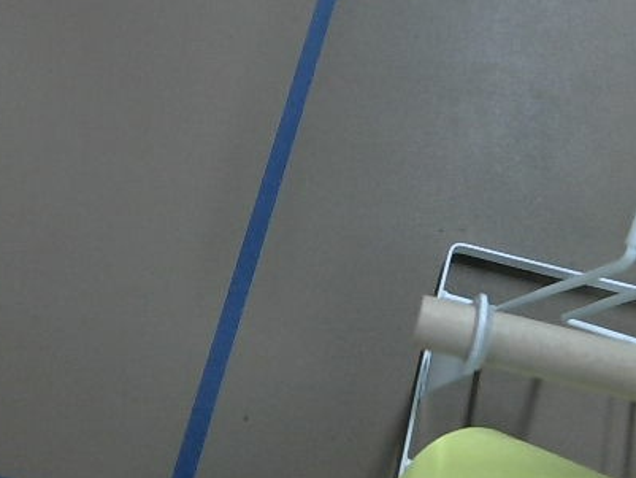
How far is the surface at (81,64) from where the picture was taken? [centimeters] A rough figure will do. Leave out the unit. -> 40
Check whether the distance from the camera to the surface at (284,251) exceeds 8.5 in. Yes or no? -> yes
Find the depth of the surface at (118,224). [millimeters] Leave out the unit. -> 373
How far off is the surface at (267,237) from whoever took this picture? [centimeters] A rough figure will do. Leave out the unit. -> 37
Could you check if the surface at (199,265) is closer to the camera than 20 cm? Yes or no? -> no
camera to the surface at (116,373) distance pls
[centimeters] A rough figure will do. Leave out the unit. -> 35
